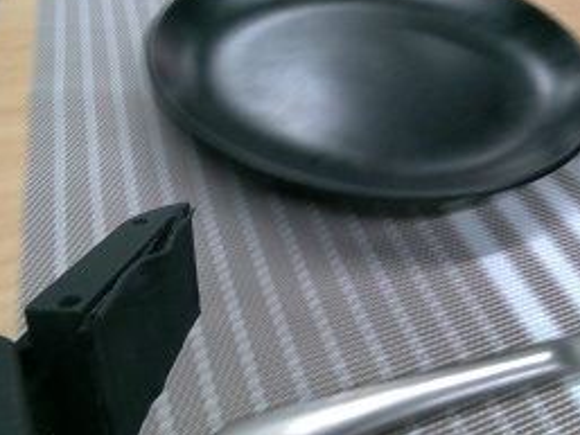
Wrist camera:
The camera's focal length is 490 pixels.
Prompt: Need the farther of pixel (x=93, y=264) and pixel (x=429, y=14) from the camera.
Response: Pixel (x=429, y=14).

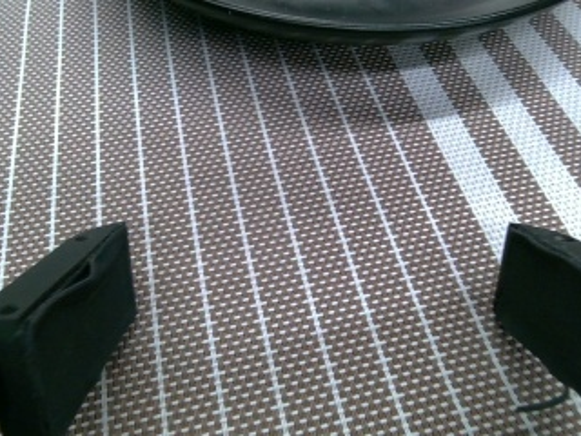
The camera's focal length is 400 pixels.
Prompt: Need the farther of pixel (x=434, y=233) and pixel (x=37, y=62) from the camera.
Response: Pixel (x=37, y=62).

